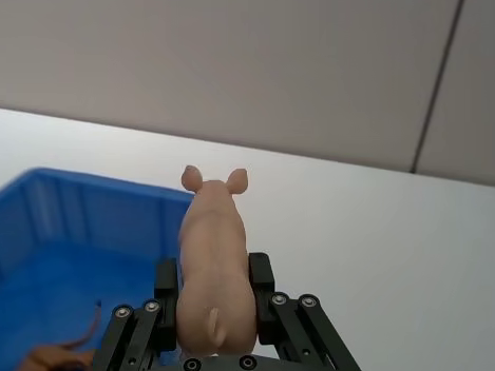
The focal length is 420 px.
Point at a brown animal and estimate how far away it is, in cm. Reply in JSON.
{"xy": [215, 305], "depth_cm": 13.9}
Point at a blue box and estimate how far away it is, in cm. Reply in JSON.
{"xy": [11, 279], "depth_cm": 32.9}
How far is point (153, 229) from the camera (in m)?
0.340
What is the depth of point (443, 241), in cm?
37.9
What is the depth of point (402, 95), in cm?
45.9
